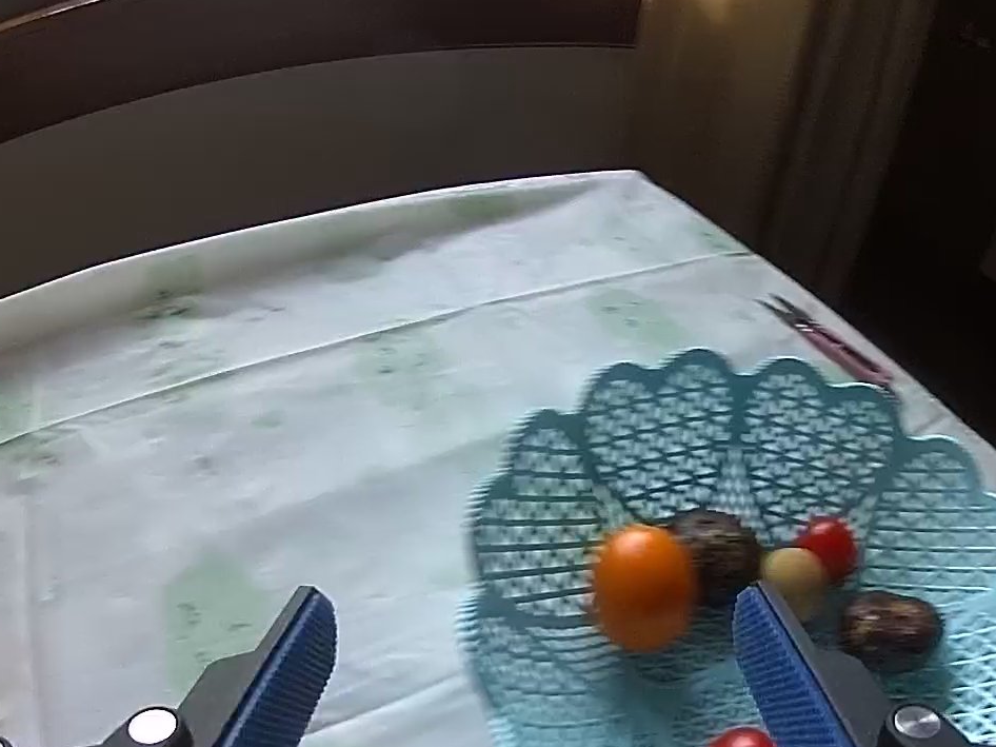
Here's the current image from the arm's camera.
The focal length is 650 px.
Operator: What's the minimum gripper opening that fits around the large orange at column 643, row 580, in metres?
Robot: 0.034 m.
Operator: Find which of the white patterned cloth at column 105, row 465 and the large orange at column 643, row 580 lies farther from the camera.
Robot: The white patterned cloth.
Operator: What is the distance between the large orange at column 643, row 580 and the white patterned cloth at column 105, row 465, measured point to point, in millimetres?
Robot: 237 mm.
